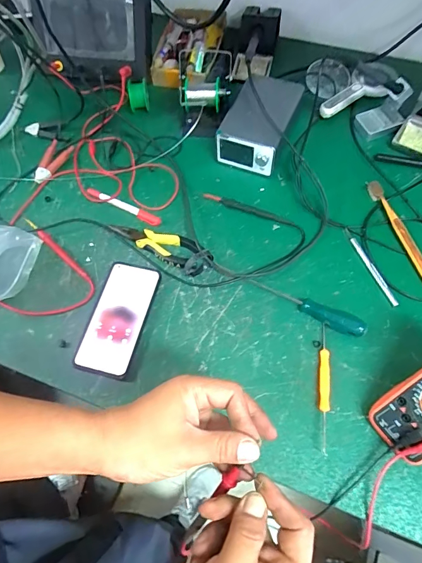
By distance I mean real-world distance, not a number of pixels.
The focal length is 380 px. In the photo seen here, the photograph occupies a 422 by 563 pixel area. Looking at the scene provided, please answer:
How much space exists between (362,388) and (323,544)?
2.060 ft

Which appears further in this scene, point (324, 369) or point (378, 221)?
point (378, 221)

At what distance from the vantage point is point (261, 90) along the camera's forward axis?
2.172ft

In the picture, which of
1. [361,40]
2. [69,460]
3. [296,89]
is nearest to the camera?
[69,460]

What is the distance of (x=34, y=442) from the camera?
0.264 meters

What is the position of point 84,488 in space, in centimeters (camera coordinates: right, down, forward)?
(-37.0, 60.8, 110.6)

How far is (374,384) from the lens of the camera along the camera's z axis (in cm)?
48.9

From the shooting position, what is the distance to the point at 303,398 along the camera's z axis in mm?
481

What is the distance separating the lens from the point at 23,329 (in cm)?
53.8

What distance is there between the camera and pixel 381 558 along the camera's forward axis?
88.1 centimetres

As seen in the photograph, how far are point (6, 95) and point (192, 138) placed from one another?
0.419 metres

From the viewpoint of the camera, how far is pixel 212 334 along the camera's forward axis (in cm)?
52.5

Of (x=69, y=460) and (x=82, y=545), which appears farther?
(x=82, y=545)

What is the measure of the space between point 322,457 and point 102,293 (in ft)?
1.181

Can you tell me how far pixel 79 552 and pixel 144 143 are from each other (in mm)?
631

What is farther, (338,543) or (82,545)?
(338,543)

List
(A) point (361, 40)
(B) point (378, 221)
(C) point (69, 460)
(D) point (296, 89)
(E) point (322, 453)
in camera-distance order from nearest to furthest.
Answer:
(C) point (69, 460) → (E) point (322, 453) → (B) point (378, 221) → (D) point (296, 89) → (A) point (361, 40)

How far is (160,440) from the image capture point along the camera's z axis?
27.1 cm

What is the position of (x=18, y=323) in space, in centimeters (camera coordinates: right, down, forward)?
(-27.4, 6.0, 54.0)

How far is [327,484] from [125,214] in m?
0.471

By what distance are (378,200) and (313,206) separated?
105 millimetres

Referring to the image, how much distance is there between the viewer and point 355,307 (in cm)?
53.7

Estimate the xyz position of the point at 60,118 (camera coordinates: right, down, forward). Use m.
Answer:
(-0.276, -0.298, 0.708)
